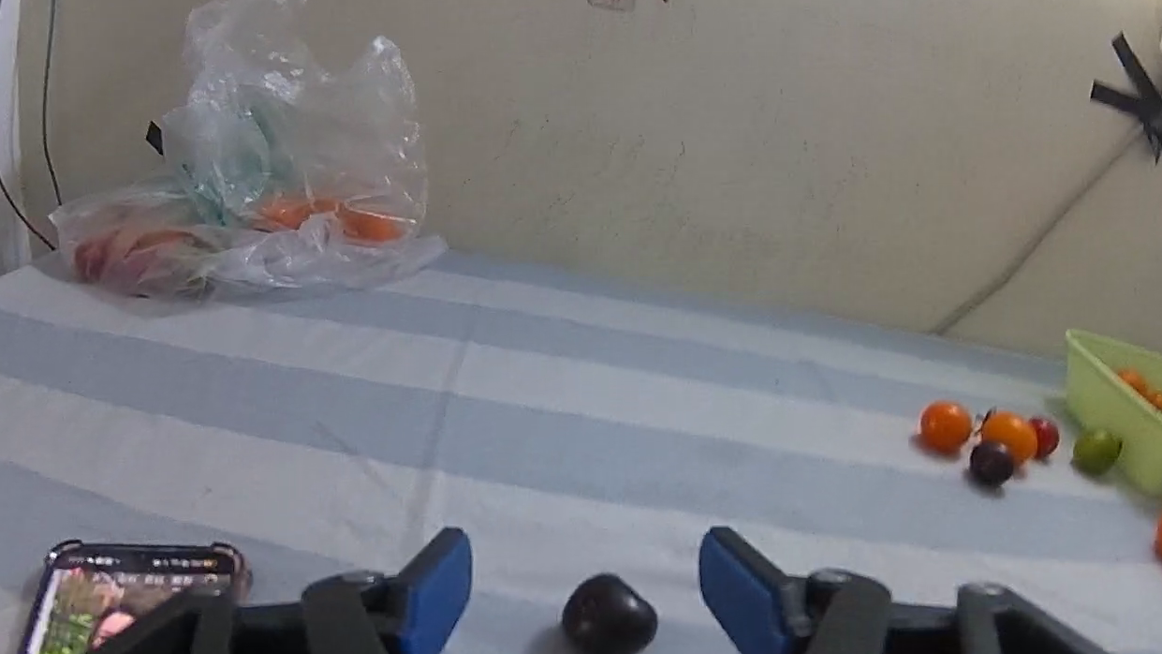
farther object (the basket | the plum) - the basket
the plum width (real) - 2.8 cm
